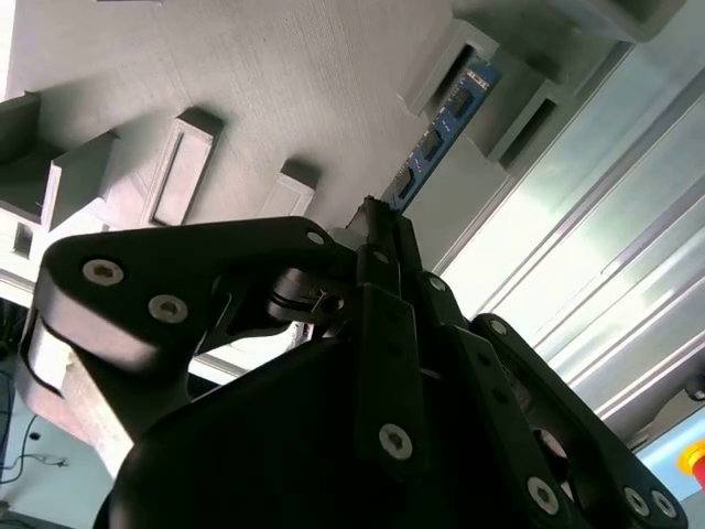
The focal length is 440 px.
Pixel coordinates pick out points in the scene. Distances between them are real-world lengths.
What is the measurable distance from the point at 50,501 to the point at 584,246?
7.351ft

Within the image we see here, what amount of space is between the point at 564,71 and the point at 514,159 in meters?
0.044

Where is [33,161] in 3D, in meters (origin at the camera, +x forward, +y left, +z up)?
(0.191, 0.141, 0.044)

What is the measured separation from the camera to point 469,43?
14.7cm

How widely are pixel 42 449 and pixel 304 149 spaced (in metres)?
1.890

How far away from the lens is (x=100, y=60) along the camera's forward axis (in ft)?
0.575

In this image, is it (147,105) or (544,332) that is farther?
(544,332)

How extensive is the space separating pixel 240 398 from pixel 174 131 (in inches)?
5.63

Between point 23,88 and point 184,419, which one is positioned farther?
point 23,88

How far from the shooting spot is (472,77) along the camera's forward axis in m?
0.144

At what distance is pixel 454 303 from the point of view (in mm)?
124

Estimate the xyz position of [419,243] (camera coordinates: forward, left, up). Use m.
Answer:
(0.217, -0.034, 0.009)

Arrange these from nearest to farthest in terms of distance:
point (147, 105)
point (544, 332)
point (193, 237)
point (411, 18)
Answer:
point (193, 237)
point (411, 18)
point (147, 105)
point (544, 332)

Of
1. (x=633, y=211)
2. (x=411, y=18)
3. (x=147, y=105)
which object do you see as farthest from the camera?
(x=633, y=211)

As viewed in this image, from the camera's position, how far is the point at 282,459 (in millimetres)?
64

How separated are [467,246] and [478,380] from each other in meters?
0.142

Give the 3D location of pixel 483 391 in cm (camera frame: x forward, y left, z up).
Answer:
(8.5, -2.6, -2.5)

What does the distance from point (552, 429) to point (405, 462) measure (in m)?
0.055

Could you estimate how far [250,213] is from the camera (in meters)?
0.210

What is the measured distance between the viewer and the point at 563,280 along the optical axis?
0.232 metres

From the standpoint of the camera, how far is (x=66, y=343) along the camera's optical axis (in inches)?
2.84

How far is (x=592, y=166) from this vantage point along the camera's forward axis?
7.80 inches

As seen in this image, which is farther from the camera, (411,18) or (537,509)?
(411,18)
